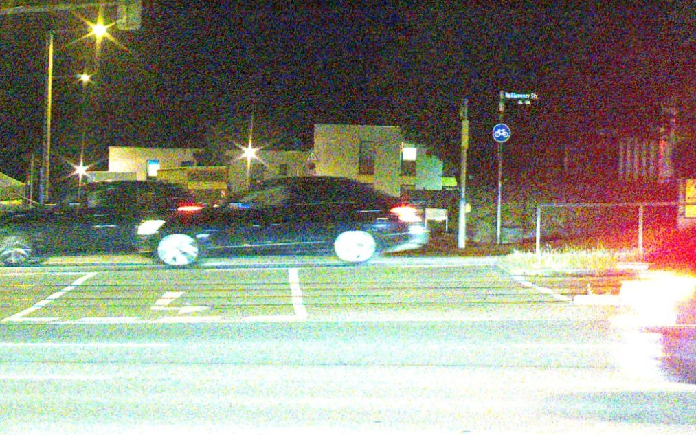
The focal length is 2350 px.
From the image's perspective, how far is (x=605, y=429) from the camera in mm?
14328

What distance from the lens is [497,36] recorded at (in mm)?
59024

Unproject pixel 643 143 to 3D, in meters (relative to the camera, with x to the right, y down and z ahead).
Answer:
(8.95, -2.22, 71.03)

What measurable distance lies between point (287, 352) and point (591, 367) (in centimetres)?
547

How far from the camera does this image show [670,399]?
47.9 feet

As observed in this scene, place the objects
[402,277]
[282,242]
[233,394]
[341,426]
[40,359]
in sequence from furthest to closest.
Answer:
[282,242] > [402,277] > [40,359] > [233,394] > [341,426]

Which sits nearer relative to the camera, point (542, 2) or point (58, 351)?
point (58, 351)

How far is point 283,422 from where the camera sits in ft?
47.9

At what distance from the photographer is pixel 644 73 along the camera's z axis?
5401cm

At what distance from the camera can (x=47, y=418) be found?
14885 mm

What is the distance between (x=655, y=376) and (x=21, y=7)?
129 ft

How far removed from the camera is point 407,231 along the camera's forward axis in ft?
120

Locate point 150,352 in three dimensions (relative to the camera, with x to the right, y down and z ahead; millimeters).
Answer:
(-1668, 1126, 19942)

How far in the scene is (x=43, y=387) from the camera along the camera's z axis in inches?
657

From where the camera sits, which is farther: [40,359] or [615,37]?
[615,37]

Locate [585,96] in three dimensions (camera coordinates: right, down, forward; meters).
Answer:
(5.85, -2.96, 57.83)

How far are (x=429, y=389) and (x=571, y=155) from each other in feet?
145

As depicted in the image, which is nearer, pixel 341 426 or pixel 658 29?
pixel 341 426

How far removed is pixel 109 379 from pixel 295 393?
62.9 inches

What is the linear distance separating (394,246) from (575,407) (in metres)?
21.0

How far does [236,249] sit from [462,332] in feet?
49.6

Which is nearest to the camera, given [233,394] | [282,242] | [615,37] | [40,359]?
[233,394]

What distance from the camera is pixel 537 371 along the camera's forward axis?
59.7 feet
